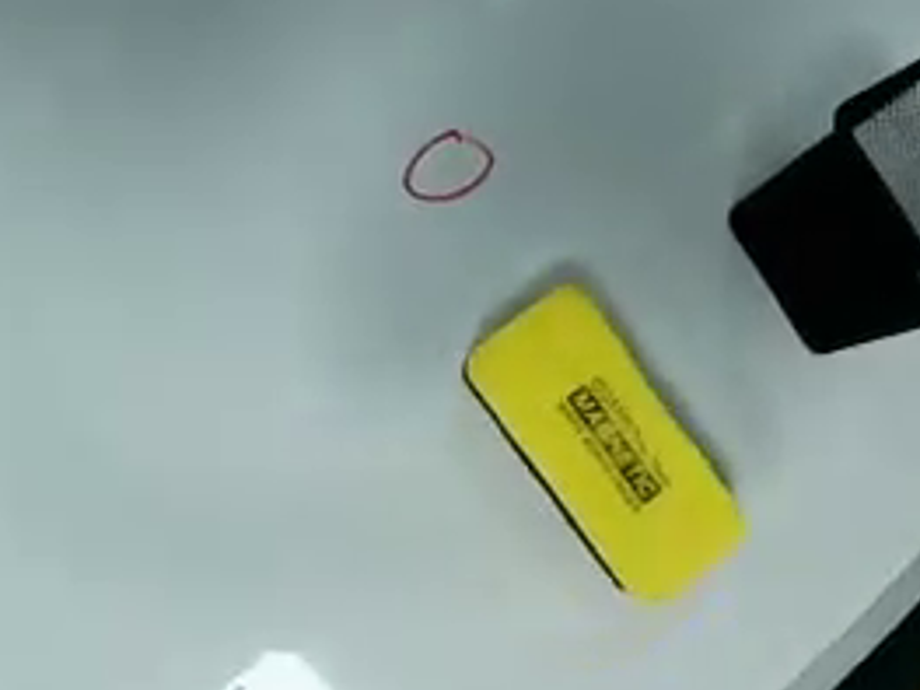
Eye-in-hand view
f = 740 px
**Question:** The yellow rectangular block eraser seen at x=557, y=376 width? Give it in mm.
**Answer:** 49 mm

**Question:** the depth at the yellow rectangular block eraser seen at x=557, y=376? Give it in mm.
**Answer:** 249 mm

**Question:** Could you tell me how long the yellow rectangular block eraser seen at x=557, y=376 is in the real world? Give it in mm.
**Answer:** 110 mm

